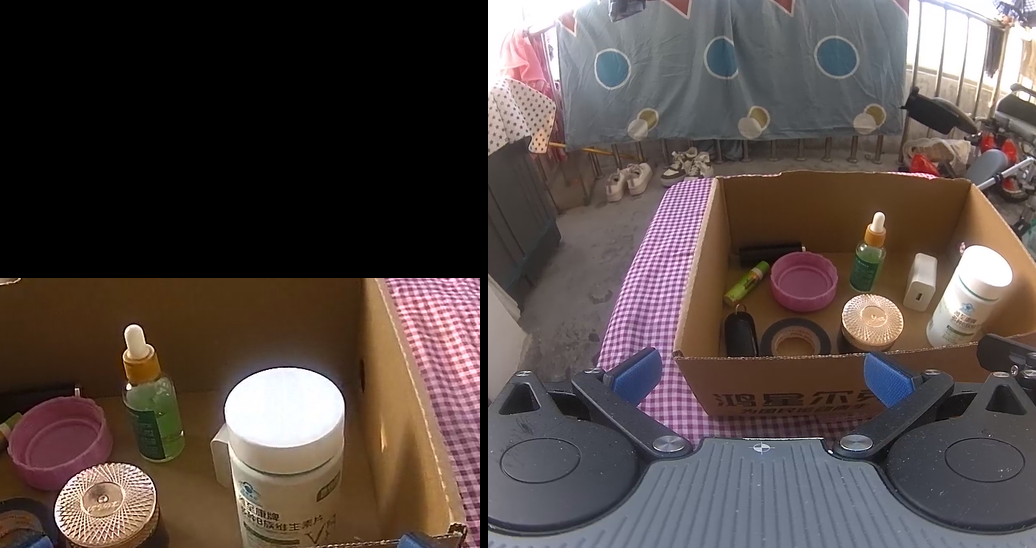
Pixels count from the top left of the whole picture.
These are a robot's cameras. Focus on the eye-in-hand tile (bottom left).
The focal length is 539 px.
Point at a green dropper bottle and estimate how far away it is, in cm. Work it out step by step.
Pixel: (151, 400)
Edge pixels: (124, 400), (172, 384)
Apparent size = sqrt((172 - 124)**2 + (400 - 384)**2) = 51 px
Actual size ~ 3.0 cm
Depth = focal length * actual size / apparent size = 539 * 3.0 / 51 = 31.7 cm
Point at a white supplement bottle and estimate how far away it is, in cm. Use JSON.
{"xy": [286, 463], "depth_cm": 20.8}
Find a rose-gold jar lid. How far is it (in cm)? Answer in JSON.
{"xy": [104, 506], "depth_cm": 26.5}
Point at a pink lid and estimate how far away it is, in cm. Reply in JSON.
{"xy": [60, 442], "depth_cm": 34.7}
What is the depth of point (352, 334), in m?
0.348
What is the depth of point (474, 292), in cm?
45.4
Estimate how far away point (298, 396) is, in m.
0.221
